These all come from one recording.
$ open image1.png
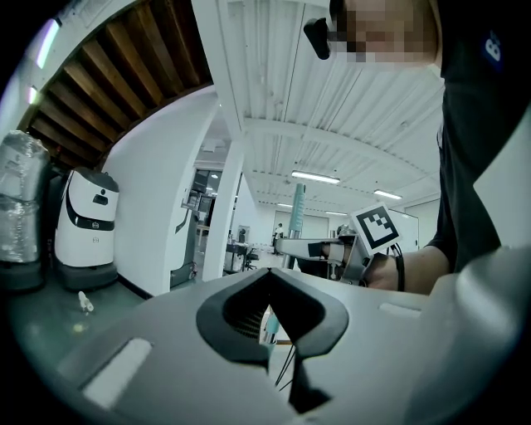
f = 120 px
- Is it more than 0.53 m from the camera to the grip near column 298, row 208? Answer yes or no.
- No
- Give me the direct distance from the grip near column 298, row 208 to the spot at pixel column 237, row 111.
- About 1.79 m
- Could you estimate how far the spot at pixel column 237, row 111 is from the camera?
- About 1.41 m
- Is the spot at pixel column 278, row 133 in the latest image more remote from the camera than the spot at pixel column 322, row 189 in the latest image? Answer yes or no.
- No
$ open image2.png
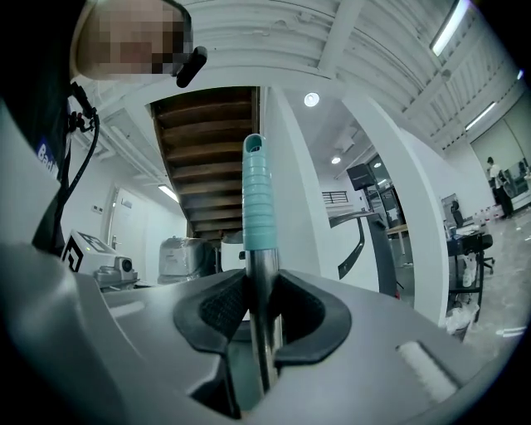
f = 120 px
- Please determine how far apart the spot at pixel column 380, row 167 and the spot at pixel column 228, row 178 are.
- About 7.37 m
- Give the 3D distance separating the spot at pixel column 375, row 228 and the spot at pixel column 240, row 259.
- About 1.19 m
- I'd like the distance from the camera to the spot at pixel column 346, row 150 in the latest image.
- About 5.36 m
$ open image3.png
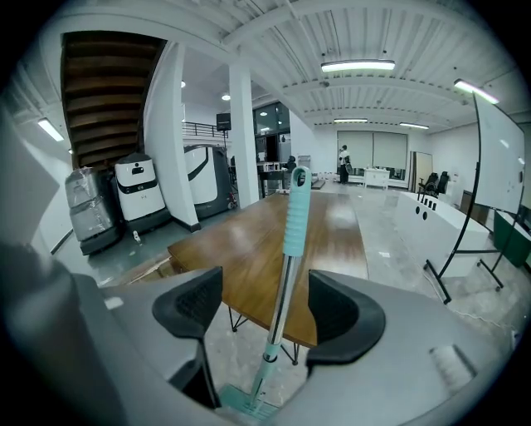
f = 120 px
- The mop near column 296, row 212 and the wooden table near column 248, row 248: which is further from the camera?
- The wooden table
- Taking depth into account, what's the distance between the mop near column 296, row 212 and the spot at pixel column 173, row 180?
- About 1.61 m
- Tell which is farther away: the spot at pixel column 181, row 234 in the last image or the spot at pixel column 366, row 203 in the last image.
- The spot at pixel column 366, row 203 in the last image
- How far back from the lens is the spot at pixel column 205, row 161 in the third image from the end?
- About 7.44 m
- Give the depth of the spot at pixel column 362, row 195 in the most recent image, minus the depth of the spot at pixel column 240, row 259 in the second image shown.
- 2.18 m
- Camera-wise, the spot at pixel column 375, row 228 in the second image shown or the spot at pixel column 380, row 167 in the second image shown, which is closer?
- The spot at pixel column 375, row 228 in the second image shown
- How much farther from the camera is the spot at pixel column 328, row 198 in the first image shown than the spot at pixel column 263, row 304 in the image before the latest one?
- 4.65 m
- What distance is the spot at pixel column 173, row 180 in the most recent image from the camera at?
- About 1.25 m
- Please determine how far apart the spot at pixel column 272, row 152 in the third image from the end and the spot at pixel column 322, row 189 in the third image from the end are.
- About 2.24 m
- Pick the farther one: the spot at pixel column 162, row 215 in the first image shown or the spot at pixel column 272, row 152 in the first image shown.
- The spot at pixel column 272, row 152 in the first image shown
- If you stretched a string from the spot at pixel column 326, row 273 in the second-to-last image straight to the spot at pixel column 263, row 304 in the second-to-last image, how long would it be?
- About 0.54 m
